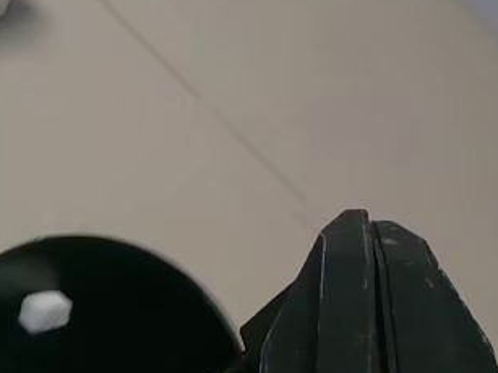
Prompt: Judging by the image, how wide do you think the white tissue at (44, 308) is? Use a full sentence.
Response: The width of the white tissue at (44, 308) is 1.4 centimeters.

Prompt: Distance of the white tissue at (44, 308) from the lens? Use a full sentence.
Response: By my estimate, the white tissue at (44, 308) is 18.0 centimeters from the camera.

